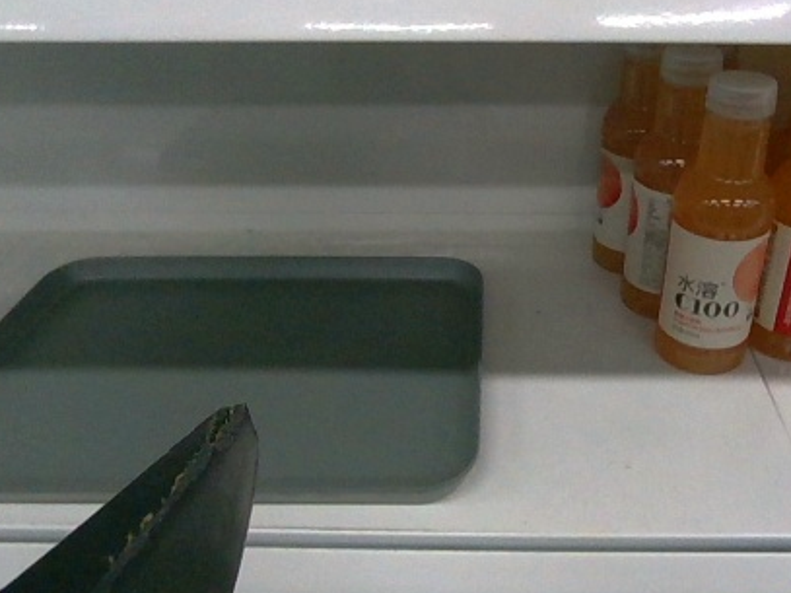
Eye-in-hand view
[request] Determine the axial distance between the fingertips and the juice bottles. Use centimeters. A rough figure will do. Number only.
[reply] 36
[request] How far do I shift left or right to line up with the juice bottles (centimeters)? A rough figure will do. Number only. Count right as positive.
[reply] 17
